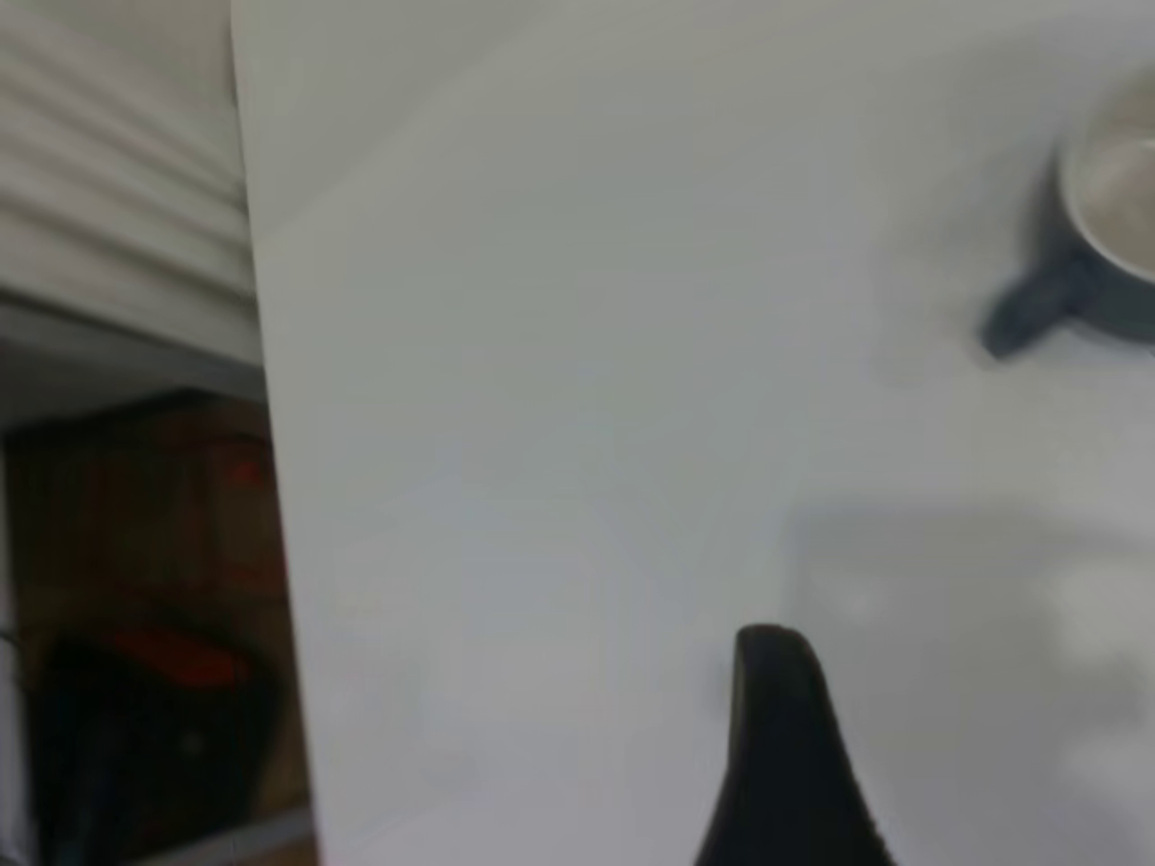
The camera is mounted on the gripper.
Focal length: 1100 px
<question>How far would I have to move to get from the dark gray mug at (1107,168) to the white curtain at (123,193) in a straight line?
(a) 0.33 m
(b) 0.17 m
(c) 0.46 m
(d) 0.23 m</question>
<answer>c</answer>
